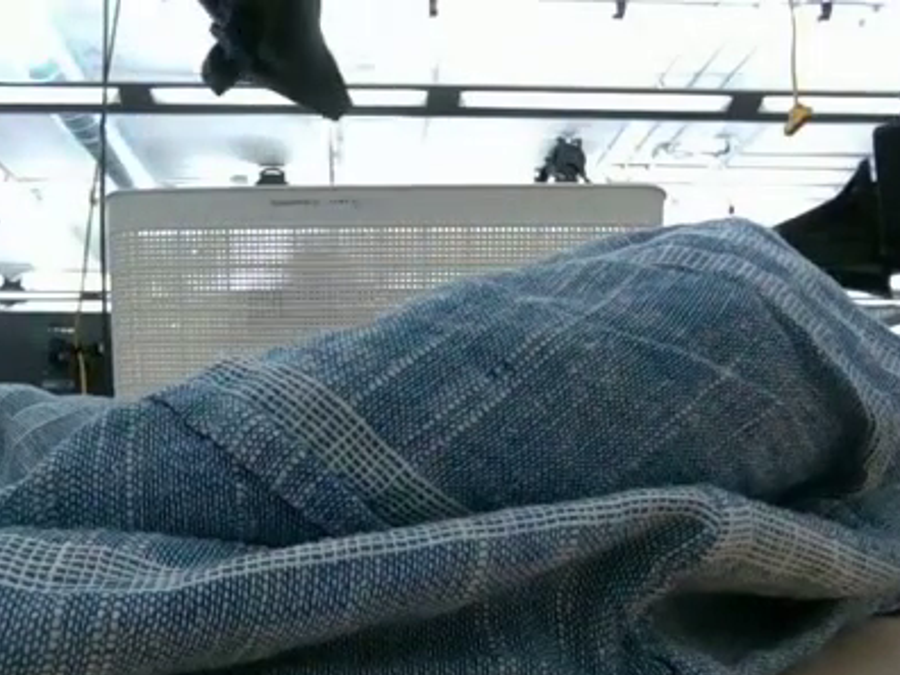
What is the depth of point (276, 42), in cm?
49.5
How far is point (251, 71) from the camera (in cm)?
53.6
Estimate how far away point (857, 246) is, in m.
0.41
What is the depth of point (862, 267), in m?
0.41
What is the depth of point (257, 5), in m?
0.46
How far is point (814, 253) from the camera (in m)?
0.43
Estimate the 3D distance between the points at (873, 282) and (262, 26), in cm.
43.9
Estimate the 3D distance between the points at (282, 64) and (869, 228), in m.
0.37
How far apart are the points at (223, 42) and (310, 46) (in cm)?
9.1
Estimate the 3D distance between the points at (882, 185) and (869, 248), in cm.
4.3
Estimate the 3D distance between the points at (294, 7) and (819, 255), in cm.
35.8
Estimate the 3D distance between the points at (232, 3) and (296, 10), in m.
0.04
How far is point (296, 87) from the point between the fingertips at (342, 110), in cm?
3.7
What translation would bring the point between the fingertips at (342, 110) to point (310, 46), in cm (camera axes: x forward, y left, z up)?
-3.4, 2.1, 3.0
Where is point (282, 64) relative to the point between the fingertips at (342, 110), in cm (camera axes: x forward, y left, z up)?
-4.0, 4.0, 1.5
